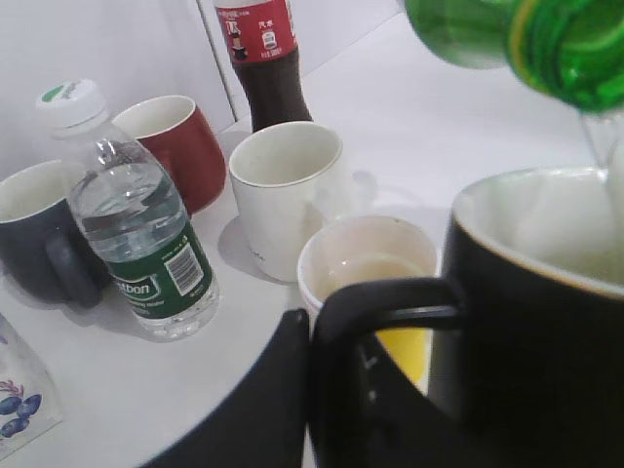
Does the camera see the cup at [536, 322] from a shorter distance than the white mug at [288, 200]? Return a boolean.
true
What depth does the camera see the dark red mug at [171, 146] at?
16.3 inches
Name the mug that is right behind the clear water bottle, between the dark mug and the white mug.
The dark red mug is right behind the clear water bottle.
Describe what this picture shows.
Several mugs and cups stand on a white surface with a clear water bottle and a bottle of dark cola, with a large black mug in the foreground.
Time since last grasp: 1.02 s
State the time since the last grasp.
The time since the last grasp is 1.02 s.
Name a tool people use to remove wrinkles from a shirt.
A clothes iron
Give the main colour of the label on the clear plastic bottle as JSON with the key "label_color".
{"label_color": "green"}
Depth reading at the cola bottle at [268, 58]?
16.2 inches
